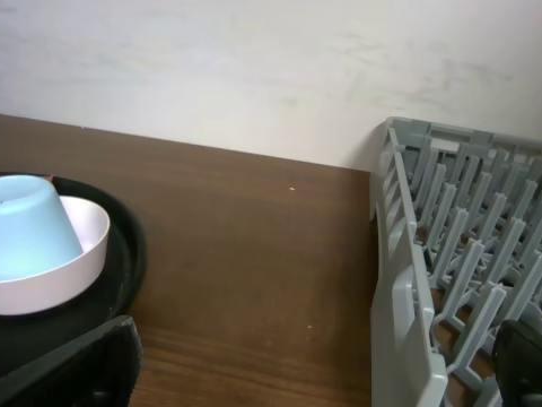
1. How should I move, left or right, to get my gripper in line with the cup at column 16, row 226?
Should be left.
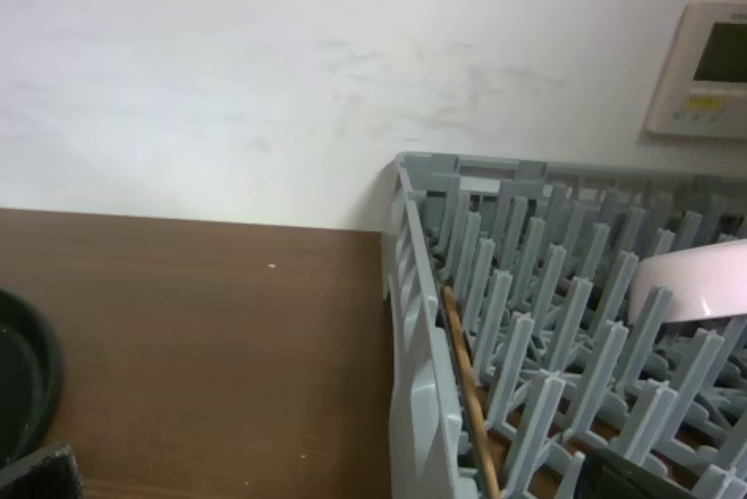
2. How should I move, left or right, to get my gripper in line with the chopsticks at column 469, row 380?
Should be right.
